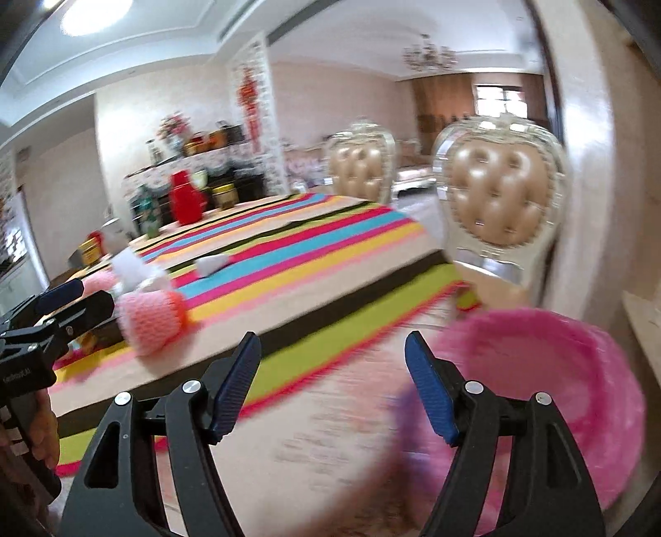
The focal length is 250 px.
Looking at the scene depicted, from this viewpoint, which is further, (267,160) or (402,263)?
(267,160)

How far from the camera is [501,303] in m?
0.67

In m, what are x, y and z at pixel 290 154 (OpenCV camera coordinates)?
(-0.598, -1.648, 3.242)

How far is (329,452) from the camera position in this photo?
0.15m

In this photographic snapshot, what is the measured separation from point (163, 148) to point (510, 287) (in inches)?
130.33

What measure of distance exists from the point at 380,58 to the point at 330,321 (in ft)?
15.87

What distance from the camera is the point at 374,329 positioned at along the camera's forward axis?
0.859 ft

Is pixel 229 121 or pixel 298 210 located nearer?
pixel 298 210

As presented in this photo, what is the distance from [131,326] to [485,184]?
99.6 cm

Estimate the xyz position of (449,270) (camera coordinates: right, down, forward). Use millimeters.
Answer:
(171, -4, 348)

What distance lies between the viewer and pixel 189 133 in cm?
233.9

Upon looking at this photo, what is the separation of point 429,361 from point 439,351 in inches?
4.48

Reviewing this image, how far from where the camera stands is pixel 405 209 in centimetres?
356.1

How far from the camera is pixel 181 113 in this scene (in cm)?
208.0

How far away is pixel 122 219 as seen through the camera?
6.745 feet

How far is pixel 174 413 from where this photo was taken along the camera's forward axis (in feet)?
0.18

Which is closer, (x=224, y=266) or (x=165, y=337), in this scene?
(x=165, y=337)
